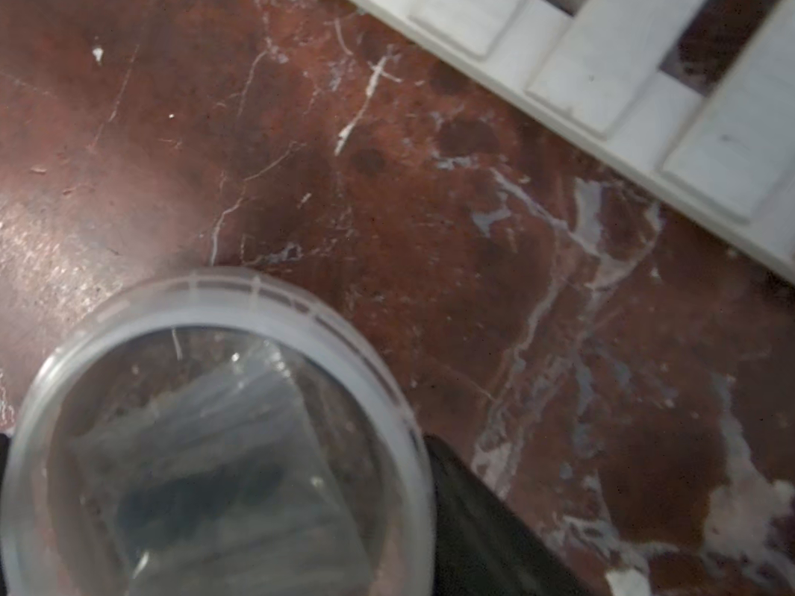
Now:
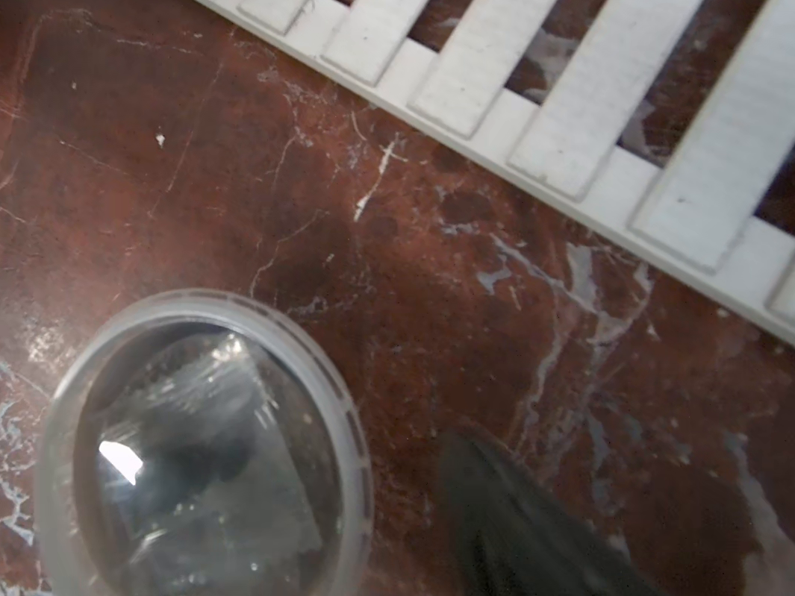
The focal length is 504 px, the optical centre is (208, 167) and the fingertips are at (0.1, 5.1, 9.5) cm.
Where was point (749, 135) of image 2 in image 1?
out of view
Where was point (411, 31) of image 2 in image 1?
out of view
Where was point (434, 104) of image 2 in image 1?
[443, 15]
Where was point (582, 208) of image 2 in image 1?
[608, 147]
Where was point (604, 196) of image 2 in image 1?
[636, 133]
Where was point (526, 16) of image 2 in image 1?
out of view
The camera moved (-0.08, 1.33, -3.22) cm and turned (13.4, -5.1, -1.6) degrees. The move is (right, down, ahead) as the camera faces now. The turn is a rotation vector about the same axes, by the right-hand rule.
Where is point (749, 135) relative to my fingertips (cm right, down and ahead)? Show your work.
In image 1: out of view, so can't triangulate
Depth by eye: about 12.6 cm
Right of the camera = (x - centre x) * depth / focal length = (749 - 208) * 12.6 / 504 = 13.5 cm
Down from the camera = (y - centre y) * depth / focal length = (135 - 167) * 12.6 / 504 = -0.8 cm
Offset = (right, down, depth) - fingertips = (13.5, -0.8, 12.6) - (0.1, 5.1, 9.5) = (13.4, -5.9, 3.1) cm
Would the fingertips close on that exact spot? no
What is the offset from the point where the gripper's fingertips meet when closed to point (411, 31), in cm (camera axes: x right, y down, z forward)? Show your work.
In image 1: out of view, so can't triangulate
Depth by eye: about 16.4 cm
Right of the camera: about 6.6 cm
Down from the camera: about -4.1 cm
Offset = (right, down, depth) - fingertips = (6.6, -4.1, 16.4) - (0.1, 5.1, 9.5) = (6.5, -9.2, 6.9) cm
Would the fingertips close on that exact spot? no
